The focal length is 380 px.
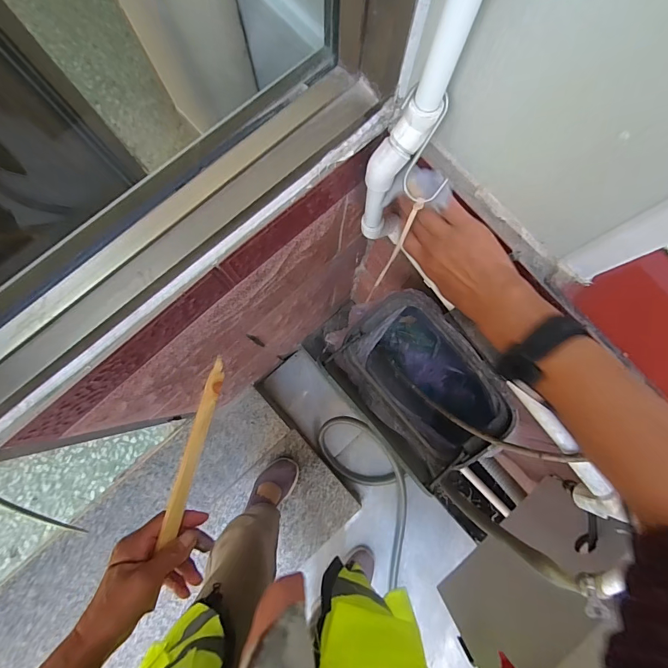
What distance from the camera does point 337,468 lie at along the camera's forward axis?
1.145 meters

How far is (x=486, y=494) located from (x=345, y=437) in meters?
0.458

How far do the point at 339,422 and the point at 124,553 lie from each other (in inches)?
31.94

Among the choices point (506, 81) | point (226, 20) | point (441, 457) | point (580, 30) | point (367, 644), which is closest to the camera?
point (580, 30)

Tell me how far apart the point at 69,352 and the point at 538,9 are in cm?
40.1

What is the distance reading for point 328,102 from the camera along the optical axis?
0.330 metres

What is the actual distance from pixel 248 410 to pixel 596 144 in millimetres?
945

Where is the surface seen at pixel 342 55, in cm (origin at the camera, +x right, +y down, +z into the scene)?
(0.7, -23.1, 31.4)

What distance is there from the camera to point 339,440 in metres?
1.150

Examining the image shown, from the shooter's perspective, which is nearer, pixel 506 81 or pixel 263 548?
pixel 506 81

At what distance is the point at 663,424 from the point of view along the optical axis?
23.5cm

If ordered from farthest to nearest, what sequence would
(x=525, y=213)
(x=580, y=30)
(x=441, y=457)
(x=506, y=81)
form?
(x=441, y=457)
(x=525, y=213)
(x=506, y=81)
(x=580, y=30)

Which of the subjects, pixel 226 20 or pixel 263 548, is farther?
pixel 263 548

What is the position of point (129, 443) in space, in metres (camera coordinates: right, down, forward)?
(-0.553, 0.295, 1.017)

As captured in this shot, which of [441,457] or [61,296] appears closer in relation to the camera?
[61,296]

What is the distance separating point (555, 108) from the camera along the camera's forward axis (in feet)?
0.806

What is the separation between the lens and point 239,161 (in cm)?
31.5

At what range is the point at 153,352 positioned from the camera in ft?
1.279

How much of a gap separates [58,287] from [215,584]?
0.490 meters

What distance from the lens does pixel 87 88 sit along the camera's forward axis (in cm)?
113.4

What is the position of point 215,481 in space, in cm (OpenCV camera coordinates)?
(-31.6, 39.4, 100.9)

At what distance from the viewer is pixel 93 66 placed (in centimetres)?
116.6

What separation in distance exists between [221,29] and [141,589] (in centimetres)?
57.6
